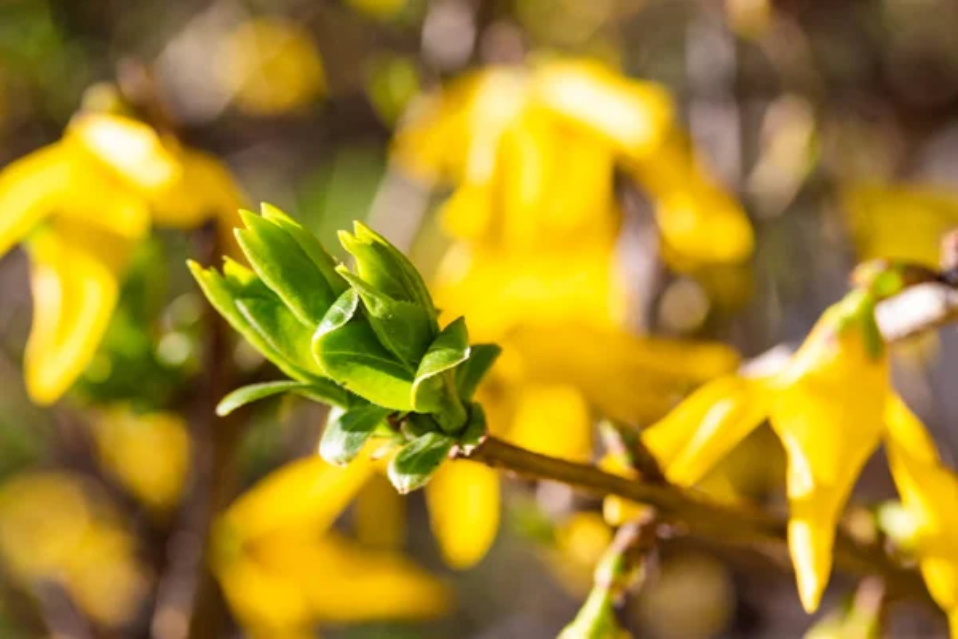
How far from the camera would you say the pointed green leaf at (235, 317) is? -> 120 mm
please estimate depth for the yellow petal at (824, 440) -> 133 mm
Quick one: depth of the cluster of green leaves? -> 113 mm
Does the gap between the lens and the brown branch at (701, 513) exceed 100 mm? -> yes
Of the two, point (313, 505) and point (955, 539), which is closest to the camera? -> point (955, 539)
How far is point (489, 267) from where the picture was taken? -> 191 mm
